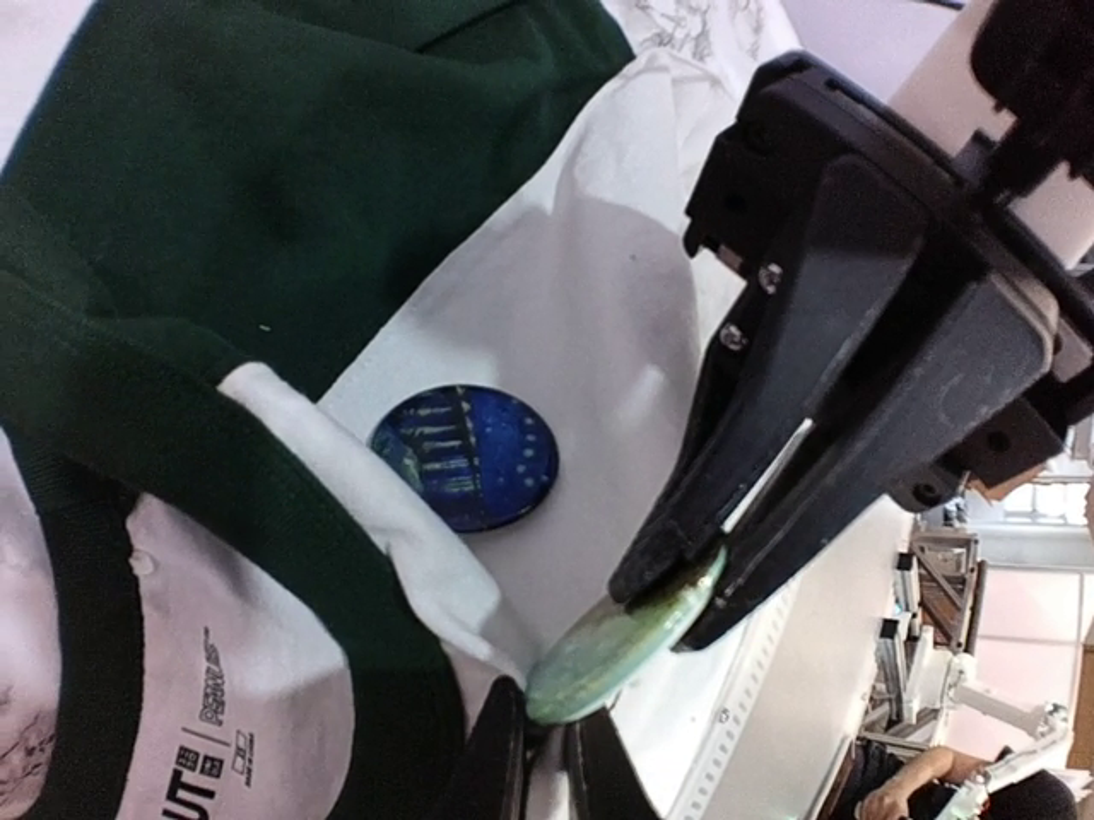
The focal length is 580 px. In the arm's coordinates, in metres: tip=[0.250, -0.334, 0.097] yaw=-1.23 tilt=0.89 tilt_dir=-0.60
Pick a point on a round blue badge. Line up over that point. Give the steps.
Round blue badge: pixel (431, 445)
Going straight down, the gripper lands at: (340, 599)
Error right in the image ~ 0.022 m
Error up in the image ~ 0.043 m
Image right, in the arm's axes = (cos(yaw), sin(yaw)) = (cos(-1.23), sin(-1.23)) = (0.334, -0.942)
Image up, in the arm's axes = (-sin(yaw), cos(yaw)) = (0.942, 0.334)
Move = error right * image right + error up * image up = 0.022 * (0.334, -0.942) + 0.043 * (0.942, 0.334) = (0.048, -0.006) m
New position = tip + move = (0.250, -0.334) + (0.048, -0.006) = (0.298, -0.340) m
Distance to move = sqrt(0.048**2 + (-0.006)**2) = 0.048 m
Lined up to begin with (within 0.02 m)? 0.048 >= 0.02, so no
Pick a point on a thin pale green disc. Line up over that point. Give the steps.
Thin pale green disc: pixel (609, 644)
Going straight down, the gripper lands at: (340, 599)
Error right in the image ~ -0.003 m
Error up in the image ~ 0.016 m, ignoring height (the point only appears below the landing spot because of the viewpoint)
Image right, in the arm's axes = (cos(yaw), sin(yaw)) = (cos(-1.23), sin(-1.23)) = (0.334, -0.942)
Image up, in the arm's axes = (-sin(yaw), cos(yaw)) = (0.942, 0.334)
Move = error right * image right + error up * image up = -0.003 * (0.334, -0.942) + 0.016 * (0.942, 0.334) = (0.014, 0.008) m
New position = tip + move = (0.250, -0.334) + (0.014, 0.008) = (0.264, -0.326) m
Distance to move = sqrt(0.014**2 + 0.008**2) = 0.016 m
Lined up to begin with (within 0.02 m)? 0.016 < 0.02, so yes
